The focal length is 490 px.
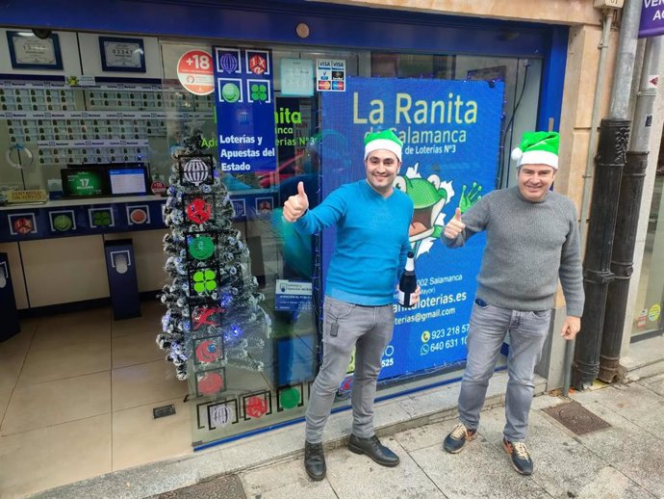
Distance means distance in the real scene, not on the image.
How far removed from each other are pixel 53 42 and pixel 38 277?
259 cm

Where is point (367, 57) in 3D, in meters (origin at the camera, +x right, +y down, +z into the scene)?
(0.23, -1.24, 3.18)

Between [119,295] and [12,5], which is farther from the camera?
[119,295]

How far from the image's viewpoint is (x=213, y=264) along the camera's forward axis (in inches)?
129

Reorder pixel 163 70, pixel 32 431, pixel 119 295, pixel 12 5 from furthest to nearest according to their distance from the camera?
pixel 119 295
pixel 32 431
pixel 163 70
pixel 12 5

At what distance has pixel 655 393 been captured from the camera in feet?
13.4

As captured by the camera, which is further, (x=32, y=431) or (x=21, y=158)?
(x=21, y=158)

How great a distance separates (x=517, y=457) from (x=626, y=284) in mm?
1776

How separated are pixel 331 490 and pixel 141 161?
4548 millimetres

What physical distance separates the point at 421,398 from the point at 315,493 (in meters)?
1.20

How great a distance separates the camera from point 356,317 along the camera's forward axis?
2703mm

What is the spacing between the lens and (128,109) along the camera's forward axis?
18.9 feet

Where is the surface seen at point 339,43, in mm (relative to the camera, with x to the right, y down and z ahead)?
(44, -1255, 3014)

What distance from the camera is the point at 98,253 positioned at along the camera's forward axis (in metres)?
5.75

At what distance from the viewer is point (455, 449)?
3240mm

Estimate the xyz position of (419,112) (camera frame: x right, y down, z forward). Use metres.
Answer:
(0.60, -0.94, 3.39)

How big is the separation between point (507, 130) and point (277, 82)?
2014 millimetres

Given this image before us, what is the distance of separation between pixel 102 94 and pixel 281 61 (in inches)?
142

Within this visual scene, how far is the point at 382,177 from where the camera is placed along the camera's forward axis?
8.51ft

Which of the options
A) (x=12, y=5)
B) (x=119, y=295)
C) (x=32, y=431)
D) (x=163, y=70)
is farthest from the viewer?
(x=119, y=295)

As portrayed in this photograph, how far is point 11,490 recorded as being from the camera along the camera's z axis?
2.82 metres

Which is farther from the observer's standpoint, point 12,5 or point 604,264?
point 604,264

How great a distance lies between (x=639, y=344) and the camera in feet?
15.6
